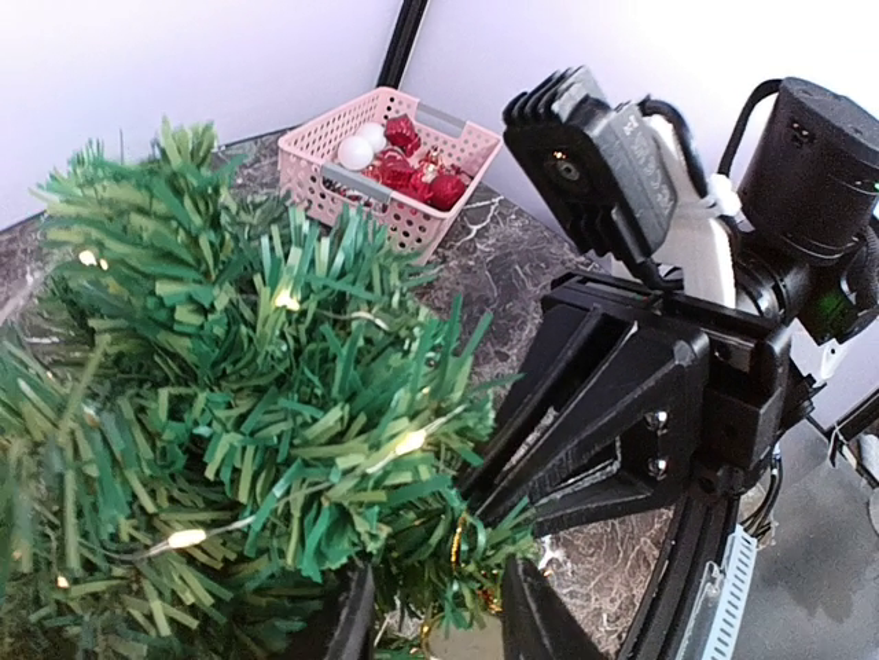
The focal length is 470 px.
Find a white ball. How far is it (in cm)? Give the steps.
Pixel: (355, 151)
Endpoints: (338, 153), (374, 153)
Size in pixels = 374 - 338 = 36 px
Physical size ≈ 4.8 cm
Distance from the camera = focal length * physical size / size in pixels = 470 * 4.8 / 36 = 62.7 cm
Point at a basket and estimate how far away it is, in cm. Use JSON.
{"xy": [481, 143], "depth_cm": 65.9}
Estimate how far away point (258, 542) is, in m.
0.083
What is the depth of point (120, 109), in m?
0.435
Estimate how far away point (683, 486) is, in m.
0.147
